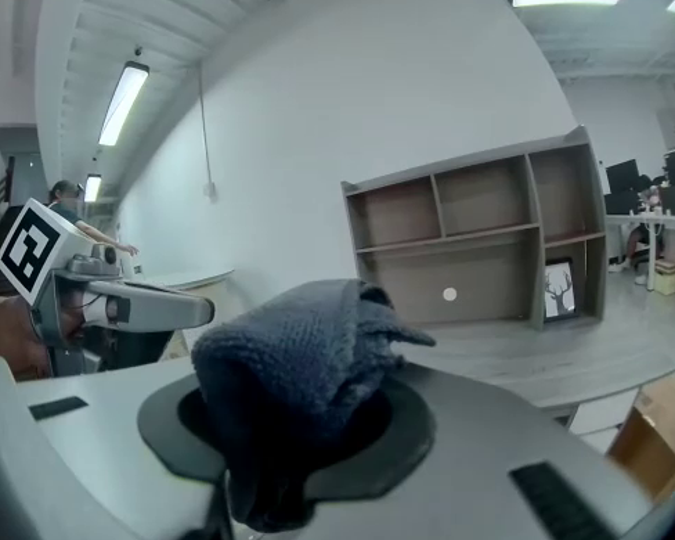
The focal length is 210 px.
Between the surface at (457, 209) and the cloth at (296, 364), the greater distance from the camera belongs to the surface at (457, 209).
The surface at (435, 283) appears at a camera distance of 0.831 meters.
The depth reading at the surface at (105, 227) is 2.806 meters.
